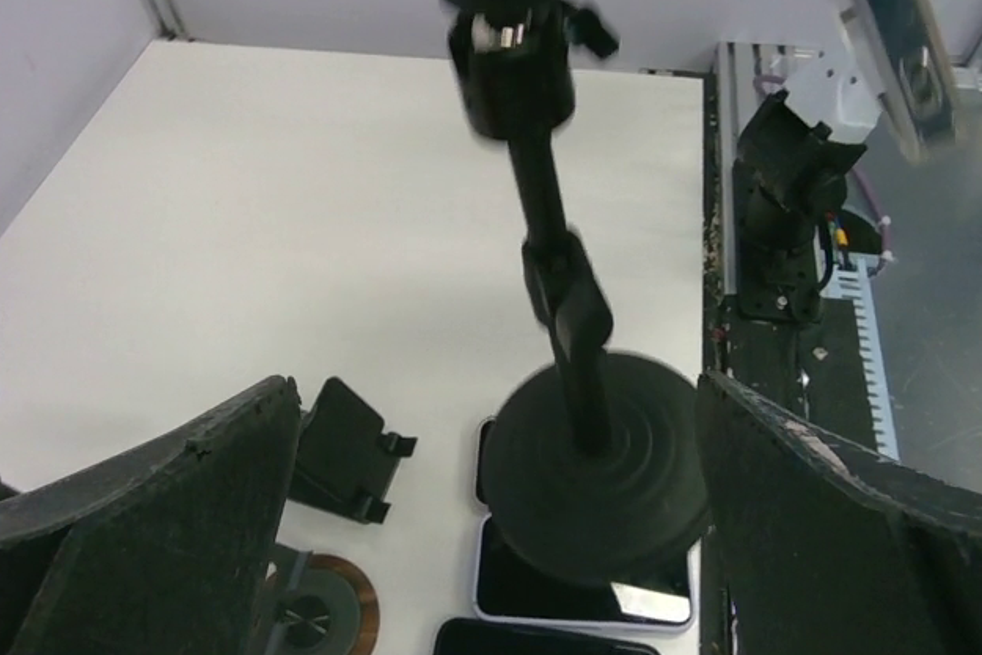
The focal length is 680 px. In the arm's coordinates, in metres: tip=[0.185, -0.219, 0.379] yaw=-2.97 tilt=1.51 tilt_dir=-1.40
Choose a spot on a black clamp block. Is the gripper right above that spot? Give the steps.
Black clamp block: pixel (351, 456)
Going straight down, the gripper lands at: (541, 653)
Error right in the picture ~ -0.126 m
Error up in the picture ~ 0.119 m
Picture right, in the arm's axes = (cos(yaw), sin(yaw)) = (cos(-2.97), sin(-2.97)) = (-0.985, -0.171)
Picture up, in the arm's axes = (-sin(yaw), cos(yaw)) = (0.171, -0.985)
Move = error right * picture right + error up * picture up = -0.126 * (-0.985, -0.171) + 0.119 * (0.171, -0.985) = (0.144, -0.096) m
Target = tip + move = (0.185, -0.219) + (0.144, -0.096) = (0.329, -0.315) m
Distance to move = sqrt(0.144**2 + (-0.096)**2) = 0.173 m
Lined up (within 0.02 m)? 0.173 >= 0.02, so no
